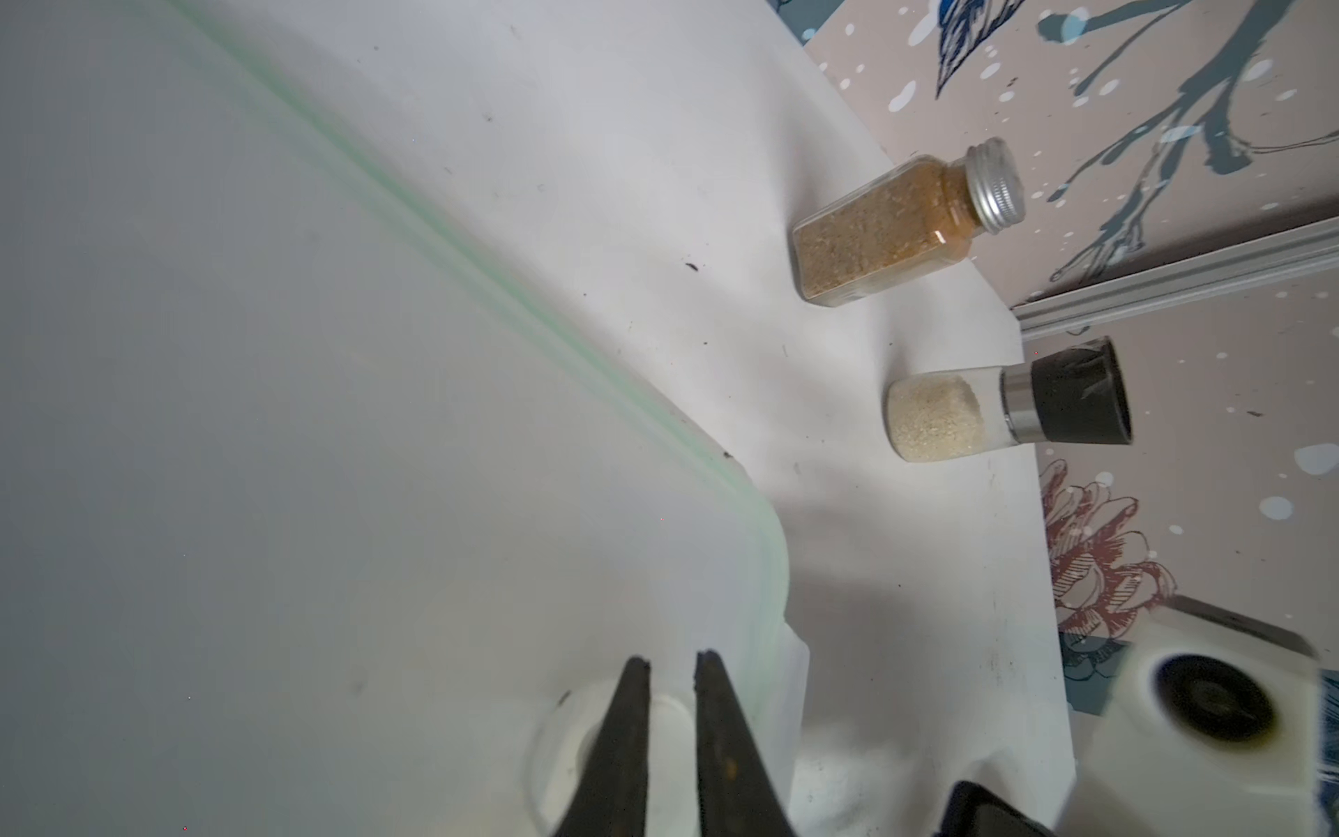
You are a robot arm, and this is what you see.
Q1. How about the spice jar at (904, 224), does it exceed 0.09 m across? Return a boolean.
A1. false

